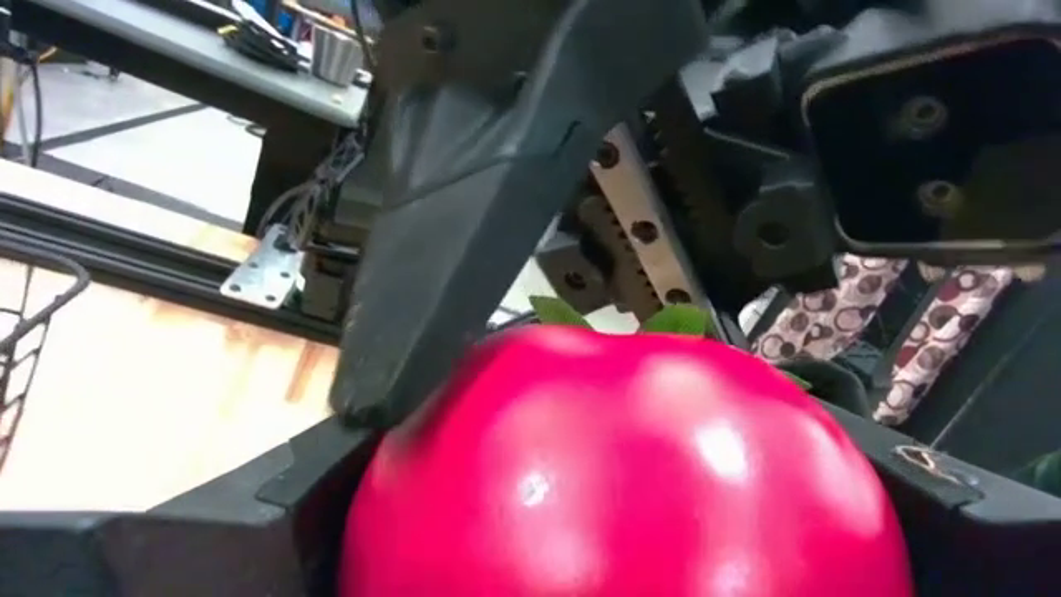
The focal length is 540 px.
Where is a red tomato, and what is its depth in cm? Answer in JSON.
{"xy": [620, 465], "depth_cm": 5.6}
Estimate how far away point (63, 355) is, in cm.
36.5
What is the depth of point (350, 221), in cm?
44.4
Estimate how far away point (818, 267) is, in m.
0.12
